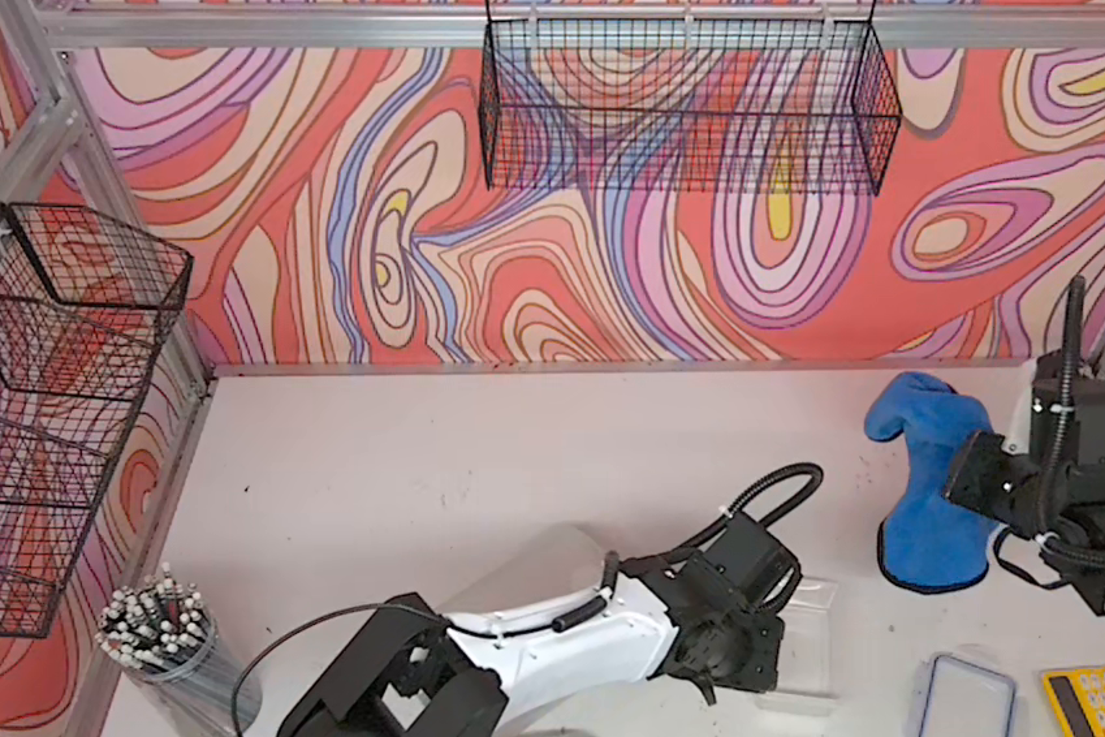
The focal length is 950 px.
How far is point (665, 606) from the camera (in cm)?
65.9
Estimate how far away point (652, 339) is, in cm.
123.5
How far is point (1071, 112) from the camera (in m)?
1.002
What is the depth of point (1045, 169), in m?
1.052
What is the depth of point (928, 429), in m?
0.874
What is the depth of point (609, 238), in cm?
112.4
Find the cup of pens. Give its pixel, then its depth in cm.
(173, 632), 78.5 cm
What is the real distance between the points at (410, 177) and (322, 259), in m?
0.165
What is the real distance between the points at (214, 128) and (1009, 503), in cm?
86.2
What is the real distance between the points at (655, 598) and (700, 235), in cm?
58.3
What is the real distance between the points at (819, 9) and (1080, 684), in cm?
69.9
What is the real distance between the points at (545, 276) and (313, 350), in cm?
33.2
